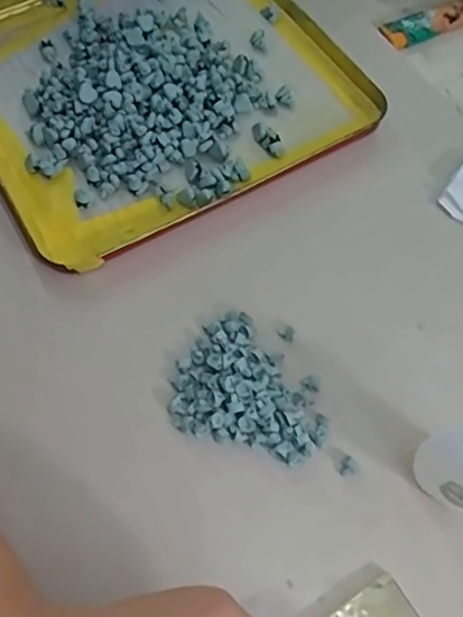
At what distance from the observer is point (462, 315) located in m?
0.35

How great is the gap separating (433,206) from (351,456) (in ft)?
0.53

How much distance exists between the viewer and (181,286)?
1.138 feet

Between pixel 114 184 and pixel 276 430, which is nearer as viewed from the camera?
pixel 276 430

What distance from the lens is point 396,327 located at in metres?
0.34

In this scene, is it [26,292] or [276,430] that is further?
[26,292]

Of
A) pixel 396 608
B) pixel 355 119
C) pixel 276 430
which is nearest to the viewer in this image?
pixel 396 608

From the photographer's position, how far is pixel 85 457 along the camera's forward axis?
30.4 cm

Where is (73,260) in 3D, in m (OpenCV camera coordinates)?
(-0.088, -0.026, 0.341)

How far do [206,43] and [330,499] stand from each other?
0.31 meters

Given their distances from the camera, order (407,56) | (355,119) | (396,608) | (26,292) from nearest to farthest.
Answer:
1. (396,608)
2. (26,292)
3. (355,119)
4. (407,56)

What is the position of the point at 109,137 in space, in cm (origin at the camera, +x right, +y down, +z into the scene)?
(-7.6, -10.6, 37.9)

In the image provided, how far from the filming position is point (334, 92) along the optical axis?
0.40 m

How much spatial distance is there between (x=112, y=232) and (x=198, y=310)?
0.07 metres

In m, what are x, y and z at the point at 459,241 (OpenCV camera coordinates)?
(0.132, -0.039, 0.364)

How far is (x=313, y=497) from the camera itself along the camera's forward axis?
0.30 metres

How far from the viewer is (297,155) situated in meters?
0.39

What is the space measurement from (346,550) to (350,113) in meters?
0.26

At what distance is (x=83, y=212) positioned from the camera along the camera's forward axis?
1.200ft

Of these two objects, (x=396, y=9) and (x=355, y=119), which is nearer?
(x=355, y=119)

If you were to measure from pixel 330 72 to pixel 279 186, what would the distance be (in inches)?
3.93

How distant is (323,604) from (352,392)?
0.325 feet

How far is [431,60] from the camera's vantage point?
1.466ft
